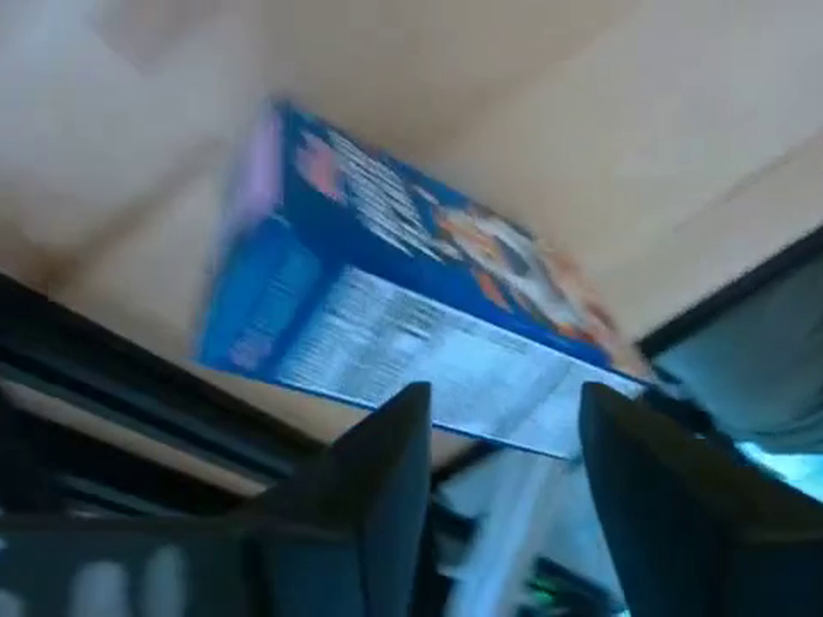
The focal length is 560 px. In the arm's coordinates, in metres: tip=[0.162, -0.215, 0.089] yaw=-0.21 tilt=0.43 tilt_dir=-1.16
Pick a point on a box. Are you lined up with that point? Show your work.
Box: pixel (408, 293)
Spot straight below the gripper: (472, 311)
Gap right in the image ≈ -0.016 m
Gap up in the image ≈ 0.011 m
Image right, in the arm's axes = (cos(yaw), sin(yaw)) = (cos(-0.21), sin(-0.21)) = (0.978, -0.208)
Image up, in the arm's axes = (-sin(yaw), cos(yaw)) = (0.208, 0.978)
Move = gap right · image right + gap up · image up = -0.016 · (0.978, -0.208) + 0.011 · (0.208, 0.978) = (-0.013, 0.014) m
New position = tip + move = (0.162, -0.215) + (-0.013, 0.014) = (0.149, -0.201) m
Length of the move = √((-0.013)² + 0.014²) = 0.019 m
Lined up (within 0.02 m)? 0.019 < 0.02, so yes
